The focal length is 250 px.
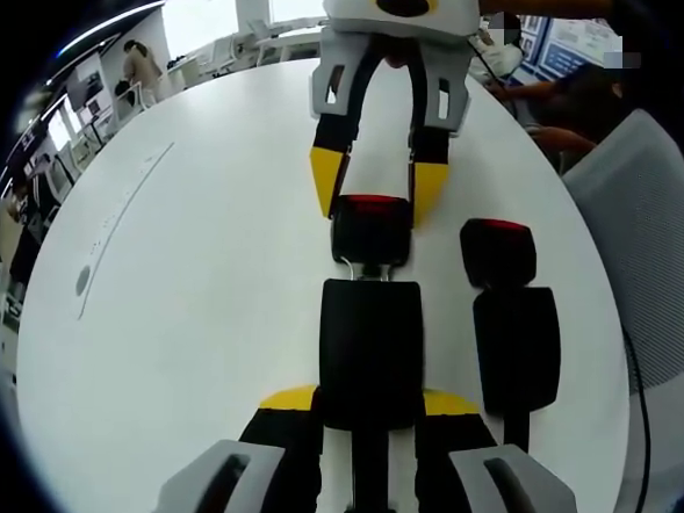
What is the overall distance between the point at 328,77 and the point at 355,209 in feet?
0.302

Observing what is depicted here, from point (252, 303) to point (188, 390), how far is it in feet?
0.254

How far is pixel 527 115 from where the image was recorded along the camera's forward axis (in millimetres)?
637

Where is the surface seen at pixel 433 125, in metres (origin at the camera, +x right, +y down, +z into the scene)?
(0.055, -0.082, 0.130)

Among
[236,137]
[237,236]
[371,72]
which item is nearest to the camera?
[371,72]

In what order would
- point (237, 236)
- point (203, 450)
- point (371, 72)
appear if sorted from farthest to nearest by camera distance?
point (237, 236)
point (371, 72)
point (203, 450)

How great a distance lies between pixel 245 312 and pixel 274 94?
0.365m

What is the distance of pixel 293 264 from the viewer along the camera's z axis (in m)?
0.166

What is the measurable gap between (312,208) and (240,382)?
5.34 inches

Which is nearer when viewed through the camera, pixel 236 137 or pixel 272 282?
pixel 272 282

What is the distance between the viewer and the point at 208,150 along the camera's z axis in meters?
0.259

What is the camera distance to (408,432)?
0.349ft

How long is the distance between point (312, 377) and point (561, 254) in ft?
0.758

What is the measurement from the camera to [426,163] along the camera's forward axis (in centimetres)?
14.1

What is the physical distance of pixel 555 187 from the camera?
20.7 centimetres

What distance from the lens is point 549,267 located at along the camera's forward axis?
153mm

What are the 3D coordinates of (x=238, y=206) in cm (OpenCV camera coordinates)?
(-9.0, -4.5, 19.9)

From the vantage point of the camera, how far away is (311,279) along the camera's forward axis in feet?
0.522

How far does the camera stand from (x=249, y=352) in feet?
0.445

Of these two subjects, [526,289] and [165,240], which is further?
[165,240]

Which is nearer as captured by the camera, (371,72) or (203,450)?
(203,450)

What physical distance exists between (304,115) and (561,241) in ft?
1.077

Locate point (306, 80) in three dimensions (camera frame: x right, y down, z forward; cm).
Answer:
(-7.4, -32.6, 36.9)
